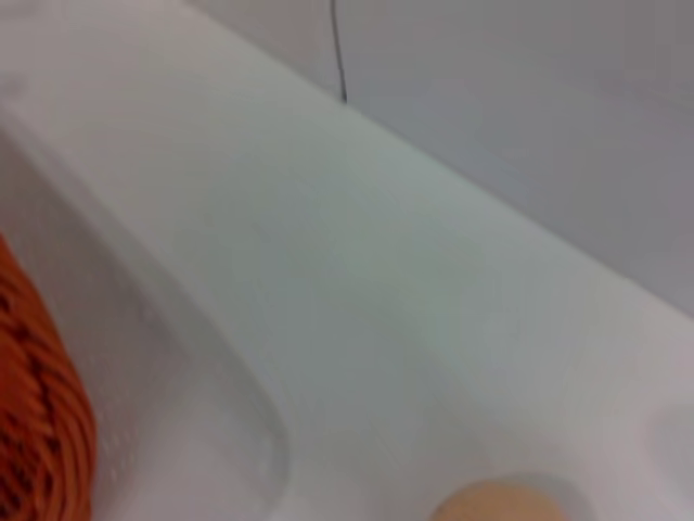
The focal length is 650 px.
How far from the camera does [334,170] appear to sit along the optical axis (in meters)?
0.352

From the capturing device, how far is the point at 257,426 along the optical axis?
27.8 centimetres

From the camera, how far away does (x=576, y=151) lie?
28.0 cm

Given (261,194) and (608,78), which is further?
(261,194)

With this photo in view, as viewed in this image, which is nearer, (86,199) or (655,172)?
(655,172)

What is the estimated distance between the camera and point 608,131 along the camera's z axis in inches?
10.26

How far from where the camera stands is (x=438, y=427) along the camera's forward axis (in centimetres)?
27.0

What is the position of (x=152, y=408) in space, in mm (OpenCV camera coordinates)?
(-87, 63, 286)

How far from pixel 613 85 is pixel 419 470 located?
0.540 ft

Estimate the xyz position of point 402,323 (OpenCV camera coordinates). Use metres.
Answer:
(0.022, 0.028, 0.298)

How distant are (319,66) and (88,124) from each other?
14.0 cm

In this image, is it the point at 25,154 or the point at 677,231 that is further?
the point at 25,154

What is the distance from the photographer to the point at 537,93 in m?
0.277

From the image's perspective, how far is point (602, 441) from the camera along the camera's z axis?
0.858 ft

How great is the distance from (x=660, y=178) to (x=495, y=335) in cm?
9.3

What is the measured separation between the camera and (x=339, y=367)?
0.948ft

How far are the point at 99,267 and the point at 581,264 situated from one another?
0.234 m

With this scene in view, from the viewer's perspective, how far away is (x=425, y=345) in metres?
0.291

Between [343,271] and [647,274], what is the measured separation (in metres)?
0.137

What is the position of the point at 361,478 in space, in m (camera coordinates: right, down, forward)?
(0.003, 0.086, 0.262)
